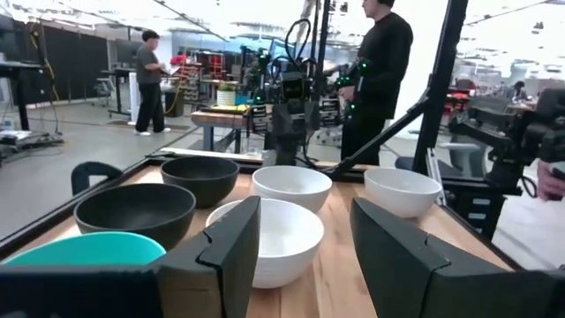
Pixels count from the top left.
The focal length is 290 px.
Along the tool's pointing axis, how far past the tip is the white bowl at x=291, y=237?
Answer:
26.8 cm
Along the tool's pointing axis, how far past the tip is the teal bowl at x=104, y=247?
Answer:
16.7 cm
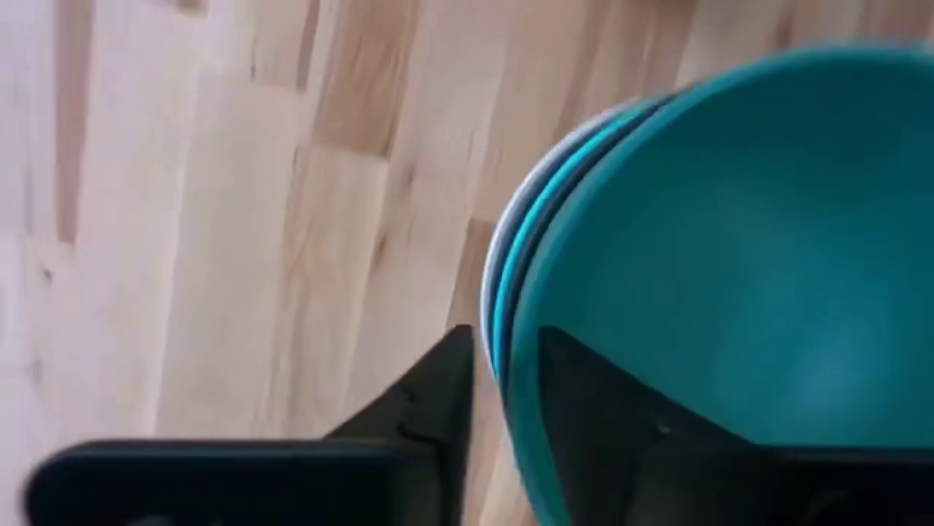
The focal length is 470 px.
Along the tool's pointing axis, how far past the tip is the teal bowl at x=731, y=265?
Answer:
3.0 cm
